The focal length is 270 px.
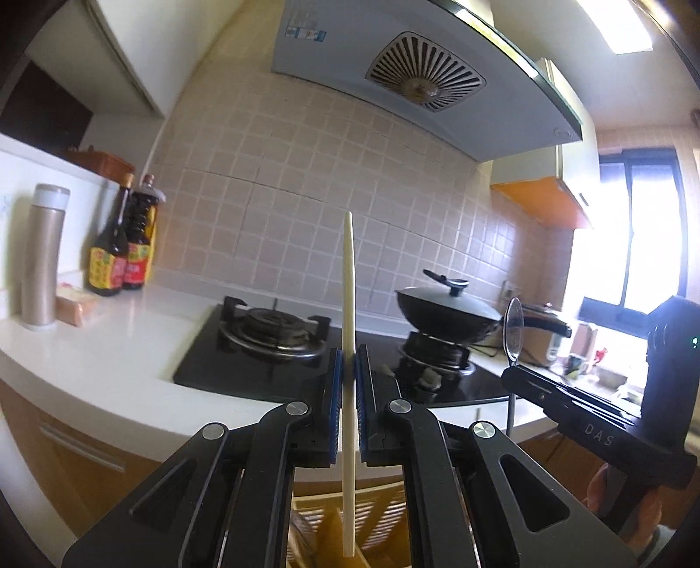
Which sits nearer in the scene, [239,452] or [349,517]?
[239,452]

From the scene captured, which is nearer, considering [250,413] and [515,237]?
[250,413]

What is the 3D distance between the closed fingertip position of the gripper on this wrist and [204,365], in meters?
0.288

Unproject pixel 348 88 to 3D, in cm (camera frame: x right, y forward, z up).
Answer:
(-0.5, 71.2, 67.2)

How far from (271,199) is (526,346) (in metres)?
1.100

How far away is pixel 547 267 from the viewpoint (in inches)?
45.87

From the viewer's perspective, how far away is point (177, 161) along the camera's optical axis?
613 millimetres

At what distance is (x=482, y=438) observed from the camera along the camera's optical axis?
0.065 meters

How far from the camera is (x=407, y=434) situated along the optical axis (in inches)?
2.80

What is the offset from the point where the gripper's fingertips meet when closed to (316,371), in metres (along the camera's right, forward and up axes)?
(-0.055, 0.300, -0.099)

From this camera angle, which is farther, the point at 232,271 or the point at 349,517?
the point at 232,271

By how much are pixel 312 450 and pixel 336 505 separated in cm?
13.5

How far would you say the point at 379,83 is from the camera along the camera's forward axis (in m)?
0.674

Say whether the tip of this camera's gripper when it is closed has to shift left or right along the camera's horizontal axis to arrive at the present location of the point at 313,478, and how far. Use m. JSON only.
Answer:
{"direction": "left", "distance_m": 0.037}

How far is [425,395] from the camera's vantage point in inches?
16.78

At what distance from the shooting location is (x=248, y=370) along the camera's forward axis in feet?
1.178

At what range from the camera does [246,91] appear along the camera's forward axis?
2.081 ft

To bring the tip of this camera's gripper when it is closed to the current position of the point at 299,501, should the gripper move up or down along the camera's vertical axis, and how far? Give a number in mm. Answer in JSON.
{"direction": "down", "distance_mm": 103}

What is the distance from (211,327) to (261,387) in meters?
0.216

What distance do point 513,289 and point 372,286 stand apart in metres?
0.764

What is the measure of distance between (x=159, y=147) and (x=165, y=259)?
0.355 m

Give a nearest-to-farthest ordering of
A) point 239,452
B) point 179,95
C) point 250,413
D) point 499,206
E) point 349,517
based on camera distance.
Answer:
point 239,452
point 349,517
point 250,413
point 179,95
point 499,206

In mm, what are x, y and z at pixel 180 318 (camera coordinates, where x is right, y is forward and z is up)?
(-344, 466, -57)

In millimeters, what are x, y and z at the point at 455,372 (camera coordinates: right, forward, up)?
(250, 585, -194)

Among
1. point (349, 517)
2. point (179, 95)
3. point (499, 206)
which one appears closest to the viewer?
point (349, 517)

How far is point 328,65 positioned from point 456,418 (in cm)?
95.3

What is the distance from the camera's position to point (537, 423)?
39.2 cm
